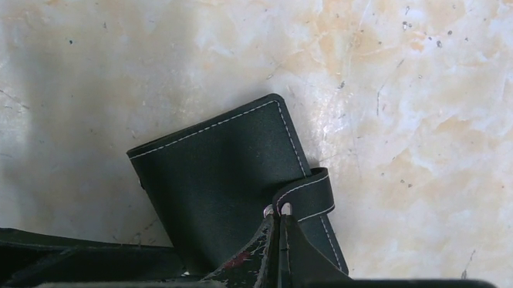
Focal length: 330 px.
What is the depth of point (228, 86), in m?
0.161
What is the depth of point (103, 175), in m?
0.163
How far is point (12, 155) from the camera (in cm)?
15.4
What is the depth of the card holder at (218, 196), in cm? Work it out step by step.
Real size ≈ 8.5 cm
Opposite edges: (170, 238), (328, 175)
Size in pixels = √((328 - 170)² + (238 - 175)²) = 170 px
Depth = focal length · real size / size in pixels = 330 · 8.5 / 170 = 16.5 cm
